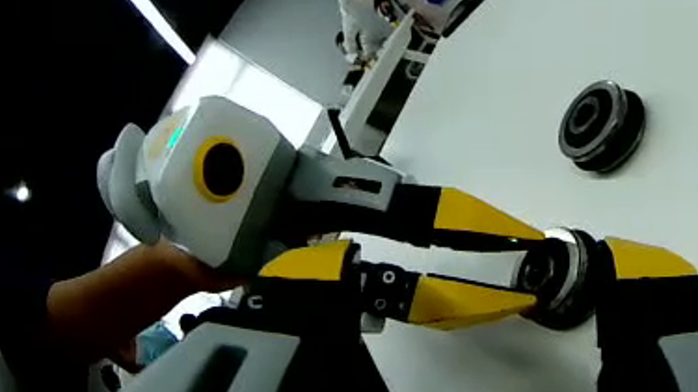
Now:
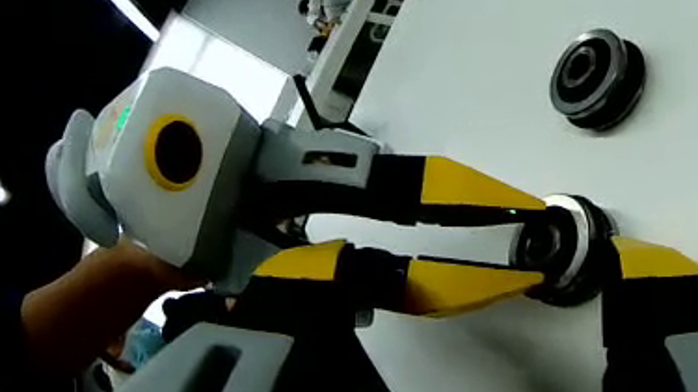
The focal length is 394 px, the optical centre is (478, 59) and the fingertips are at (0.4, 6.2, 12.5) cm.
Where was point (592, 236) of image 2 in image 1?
[583, 265]
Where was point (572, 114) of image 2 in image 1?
[576, 157]
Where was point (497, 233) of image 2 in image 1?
[502, 259]
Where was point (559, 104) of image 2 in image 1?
[565, 149]
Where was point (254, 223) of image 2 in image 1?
[284, 236]
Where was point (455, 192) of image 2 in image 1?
[465, 220]
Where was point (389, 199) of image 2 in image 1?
[406, 222]
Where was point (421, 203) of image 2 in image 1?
[434, 227]
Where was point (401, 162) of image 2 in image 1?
[419, 191]
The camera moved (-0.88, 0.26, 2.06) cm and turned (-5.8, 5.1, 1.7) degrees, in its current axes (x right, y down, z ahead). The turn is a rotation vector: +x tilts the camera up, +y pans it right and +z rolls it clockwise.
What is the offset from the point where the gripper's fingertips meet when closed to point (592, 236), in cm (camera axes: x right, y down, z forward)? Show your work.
In image 1: (583, 265)
Lens distortion: noticeable, but triangulation still works here
Without the rotation = (583, 265) rotated by (5.8, -5.1, -1.7) degrees = (547, 211)
Parallax in x = 547 - 592 = -45 px
Pixels from centre = 547 - 478 = 69 px
Depth = (focal length · move right - pixels from centre · move ahead) / parallax = (394 · (-0.88) - 69 · 2.06) / (-45) = (-346.72 - 142.14) / (-45) = -488.86 / (-45) = 10.9 cm
Right of the camera ≈ 3.5 cm
Down from the camera ≈ 5.4 cm
From the fingertips = (right, down, depth) - fingertips = (3.5, 5.4, 10.9) - (0.4, 6.2, 12.5) = (3.1, -0.8, -1.6) cm
Between the fingers? maybe
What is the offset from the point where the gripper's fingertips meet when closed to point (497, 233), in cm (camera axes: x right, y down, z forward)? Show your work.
In image 1: (502, 259)
Lens distortion: too large to triangulate
Estimated depth ≈ 18.5 cm
Right of the camera ≈ 1.0 cm
Down from the camera ≈ 8.8 cm
From the fingertips = (right, down, depth) - fingertips = (1.0, 8.8, 18.5) - (0.4, 6.2, 12.5) = (0.6, 2.6, 6.0) cm
Between the fingers? no
